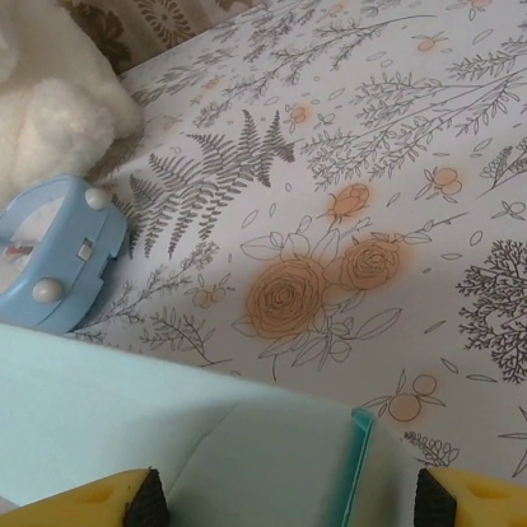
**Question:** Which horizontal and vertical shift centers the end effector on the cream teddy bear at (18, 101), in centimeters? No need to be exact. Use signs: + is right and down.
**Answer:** [-16, -6]

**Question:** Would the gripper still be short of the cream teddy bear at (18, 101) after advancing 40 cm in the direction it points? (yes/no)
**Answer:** No.

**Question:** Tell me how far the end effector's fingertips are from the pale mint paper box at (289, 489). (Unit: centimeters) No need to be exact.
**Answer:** 1

